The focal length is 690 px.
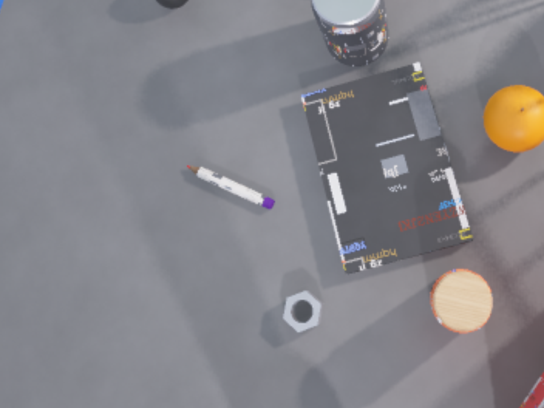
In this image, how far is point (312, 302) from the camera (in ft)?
2.556

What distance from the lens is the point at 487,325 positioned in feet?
2.480

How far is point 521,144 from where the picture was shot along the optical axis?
0.719m

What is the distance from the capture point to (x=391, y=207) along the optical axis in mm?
772

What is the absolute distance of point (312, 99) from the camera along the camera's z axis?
31.72 inches

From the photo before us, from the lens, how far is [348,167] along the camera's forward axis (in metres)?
0.787

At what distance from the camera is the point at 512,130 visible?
2.333ft

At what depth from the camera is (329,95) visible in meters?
0.802
